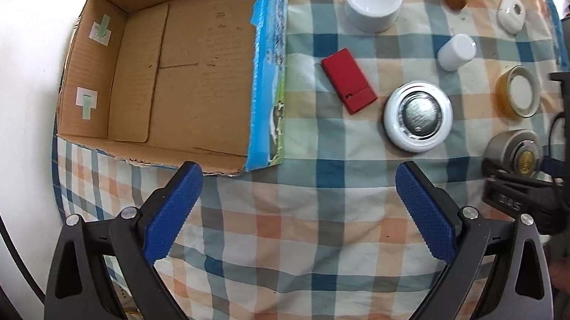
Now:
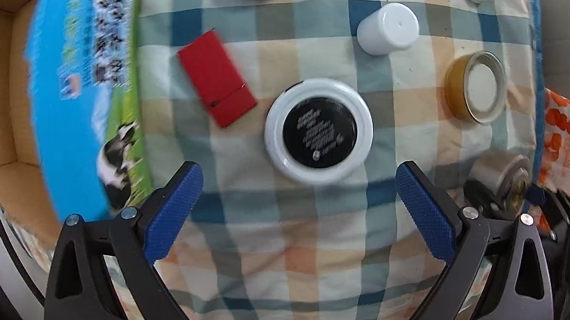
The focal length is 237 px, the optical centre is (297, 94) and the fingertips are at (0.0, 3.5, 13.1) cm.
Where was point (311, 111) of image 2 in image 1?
[415, 100]
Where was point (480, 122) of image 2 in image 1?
[522, 116]
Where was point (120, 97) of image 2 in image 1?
[280, 82]
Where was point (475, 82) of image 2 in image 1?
[516, 88]
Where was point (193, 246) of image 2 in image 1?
[302, 217]
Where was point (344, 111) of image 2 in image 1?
[435, 102]
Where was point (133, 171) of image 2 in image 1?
[279, 138]
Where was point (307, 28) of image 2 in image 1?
[408, 52]
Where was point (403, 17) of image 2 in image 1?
[466, 42]
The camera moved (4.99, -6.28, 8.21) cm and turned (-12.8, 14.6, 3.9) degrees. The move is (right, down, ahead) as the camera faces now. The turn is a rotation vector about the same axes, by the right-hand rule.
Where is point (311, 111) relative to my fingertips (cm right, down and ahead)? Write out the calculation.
In image 1: (415, 100)
Lens distortion: small
Without the rotation = (415, 100) rotated by (12.8, -14.6, -3.9) degrees = (347, 42)
Disparity in y = 42 - 111 = -69 px
Pixels from centre = 42 - 94 = -52 px
Depth = (focal length * move down - pixels from centre * move ahead) / disparity = (237 * (-6.28) - (-52) * 8.21) / (-69) = (-1488.36 - (-426.92)) / (-69) = -1061.44 / (-69) = 15.4 cm
Right of the camera = (x - centre x) * depth / focal length = (311 - 297) * 15.4 / 237 = 0.9 cm
Down from the camera = (y - centre y) * depth / focal length = (111 - 94) * 15.4 / 237 = 1.1 cm
Offset = (right, down, depth) - fingertips = (0.9, 1.1, 15.4) - (0.0, 3.5, 13.1) = (0.9, -2.4, 2.3) cm
Between the fingers? no
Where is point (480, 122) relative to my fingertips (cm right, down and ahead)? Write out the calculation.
In image 1: (522, 116)
Lens distortion: significant, but it mostly cancels in the depth
Without the rotation = (522, 116) rotated by (12.8, -14.6, -3.9) degrees = (429, 52)
Disparity in y = 52 - 122 = -70 px
Pixels from centre = 52 - 94 = -42 px
Depth = (focal length * move down - pixels from centre * move ahead) / disparity = (237 * (-6.28) - (-42) * 8.21) / (-70) = (-1488.36 - (-344.82)) / (-70) = -1143.54 / (-70) = 16.3 cm
Right of the camera: about 16.2 cm
Down from the camera: about 2.5 cm
Offset = (right, down, depth) - fingertips = (16.2, 2.5, 16.3) - (0.0, 3.5, 13.1) = (16.2, -1.0, 3.2) cm
Between the fingers? no
